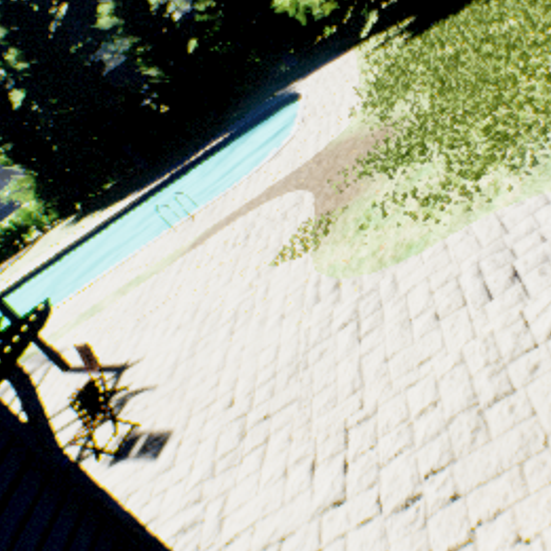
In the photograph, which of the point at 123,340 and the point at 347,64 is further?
the point at 347,64

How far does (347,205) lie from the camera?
13.1m

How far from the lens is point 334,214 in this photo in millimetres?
13291

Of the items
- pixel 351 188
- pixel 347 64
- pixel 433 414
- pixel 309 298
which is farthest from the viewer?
pixel 347 64

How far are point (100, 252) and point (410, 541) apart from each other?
29.5m

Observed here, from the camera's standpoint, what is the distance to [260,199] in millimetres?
17911

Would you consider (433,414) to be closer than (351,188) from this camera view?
Yes

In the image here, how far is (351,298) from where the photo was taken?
9.98 m

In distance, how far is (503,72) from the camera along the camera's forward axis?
13111 millimetres

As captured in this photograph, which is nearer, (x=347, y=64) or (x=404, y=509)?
(x=404, y=509)

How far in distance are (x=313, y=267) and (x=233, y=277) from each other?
2.84 m

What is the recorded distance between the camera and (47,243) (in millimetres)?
39569

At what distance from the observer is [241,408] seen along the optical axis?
9.72 metres

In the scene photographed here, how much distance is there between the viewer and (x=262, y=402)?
31.0ft

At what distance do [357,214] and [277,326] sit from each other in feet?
9.18

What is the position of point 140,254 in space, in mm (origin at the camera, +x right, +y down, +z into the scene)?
(-3950, -823, 21927)

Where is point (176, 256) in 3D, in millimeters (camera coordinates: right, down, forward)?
(-2493, -645, 18876)

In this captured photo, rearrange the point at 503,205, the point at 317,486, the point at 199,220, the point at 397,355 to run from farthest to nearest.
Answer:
the point at 199,220 → the point at 503,205 → the point at 397,355 → the point at 317,486

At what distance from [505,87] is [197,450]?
846 centimetres

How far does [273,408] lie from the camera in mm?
9126

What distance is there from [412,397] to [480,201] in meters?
3.63

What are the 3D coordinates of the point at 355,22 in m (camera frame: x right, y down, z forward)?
(4.40, -14.08, 35.63)

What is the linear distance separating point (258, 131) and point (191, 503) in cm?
2337
